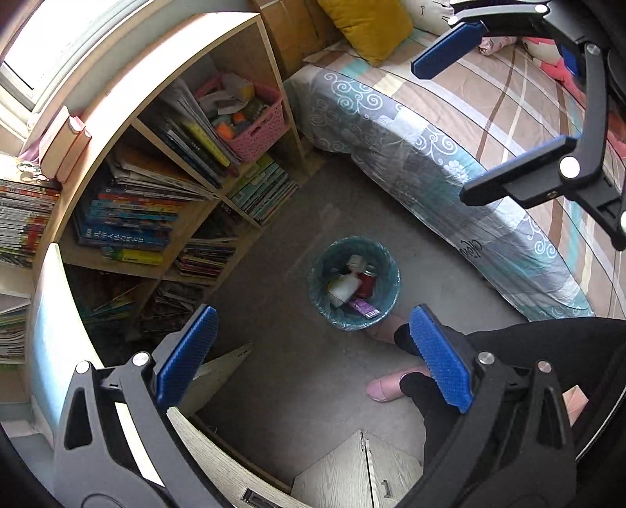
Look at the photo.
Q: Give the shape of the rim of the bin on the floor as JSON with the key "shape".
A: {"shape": "round"}
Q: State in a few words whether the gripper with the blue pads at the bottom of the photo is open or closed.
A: Open
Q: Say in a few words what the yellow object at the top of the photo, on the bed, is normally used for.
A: Resting or cushioning the head
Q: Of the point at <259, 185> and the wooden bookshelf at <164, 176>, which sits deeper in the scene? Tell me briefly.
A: The point at <259, 185> is more distant.
